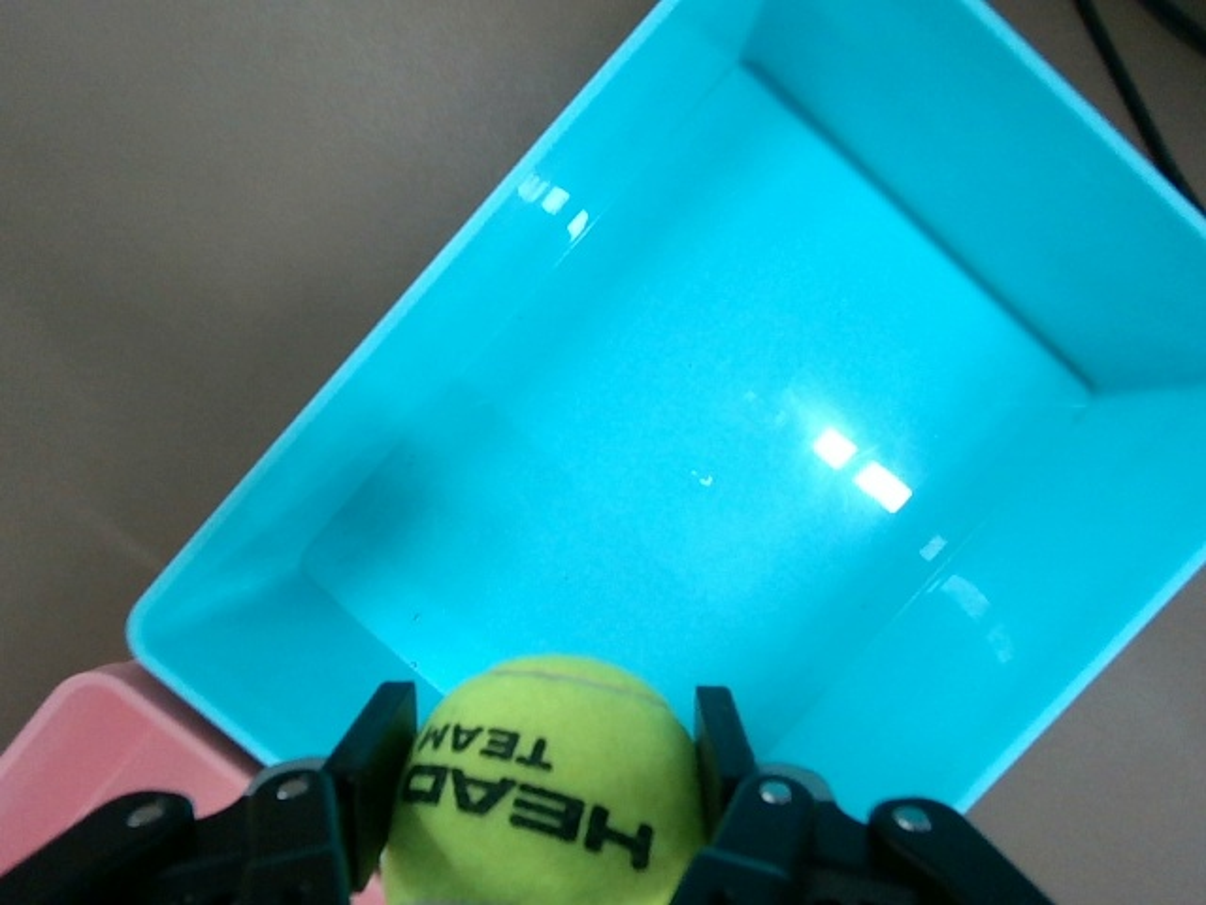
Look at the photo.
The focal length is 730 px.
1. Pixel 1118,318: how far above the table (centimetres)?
5.0 cm
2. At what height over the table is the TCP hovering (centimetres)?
16.5 cm
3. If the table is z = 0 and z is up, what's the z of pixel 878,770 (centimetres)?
6.4 cm
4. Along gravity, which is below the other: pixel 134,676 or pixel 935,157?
Pixel 935,157
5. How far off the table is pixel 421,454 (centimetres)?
0.0 cm
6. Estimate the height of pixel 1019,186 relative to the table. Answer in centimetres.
6.5 cm
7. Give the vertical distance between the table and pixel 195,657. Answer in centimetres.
8.7 cm
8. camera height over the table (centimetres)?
32.5 cm
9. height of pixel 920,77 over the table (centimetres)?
7.0 cm
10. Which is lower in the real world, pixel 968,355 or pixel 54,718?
Pixel 968,355
